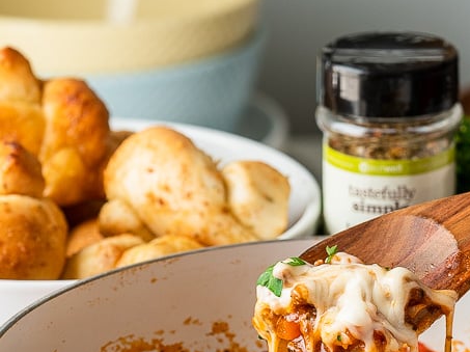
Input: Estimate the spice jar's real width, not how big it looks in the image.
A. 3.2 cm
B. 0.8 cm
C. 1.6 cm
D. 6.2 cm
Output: D
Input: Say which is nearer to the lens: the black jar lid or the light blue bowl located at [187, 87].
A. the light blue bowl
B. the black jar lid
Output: B
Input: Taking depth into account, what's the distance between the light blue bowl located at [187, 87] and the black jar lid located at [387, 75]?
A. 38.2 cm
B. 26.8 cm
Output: B
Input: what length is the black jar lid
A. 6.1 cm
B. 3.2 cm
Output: A
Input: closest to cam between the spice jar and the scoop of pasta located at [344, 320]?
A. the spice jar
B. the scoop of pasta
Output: B
